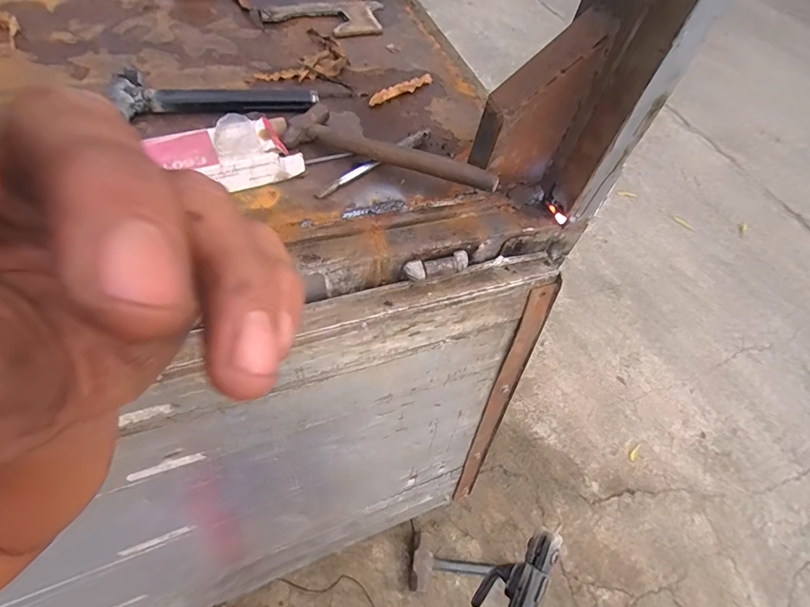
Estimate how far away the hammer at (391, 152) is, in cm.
55.5
